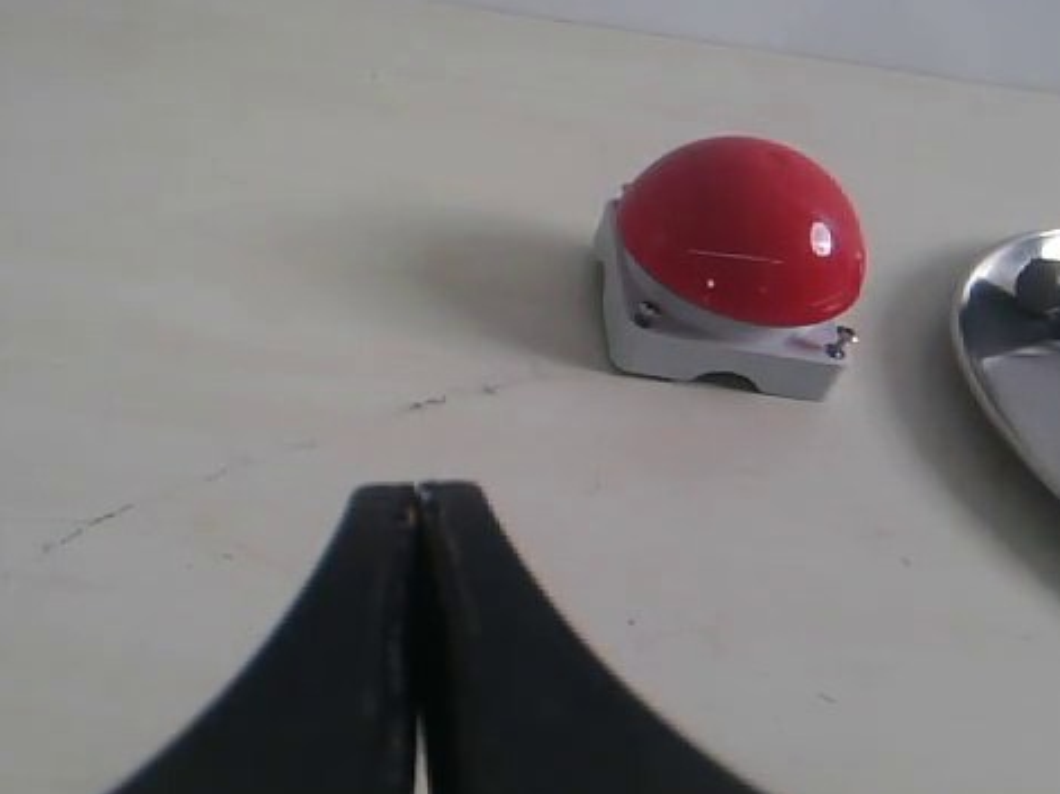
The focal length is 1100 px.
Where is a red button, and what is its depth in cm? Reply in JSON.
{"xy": [737, 223], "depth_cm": 37.2}
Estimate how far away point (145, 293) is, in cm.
41.3
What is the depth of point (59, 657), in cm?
28.9
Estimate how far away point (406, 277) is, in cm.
43.8
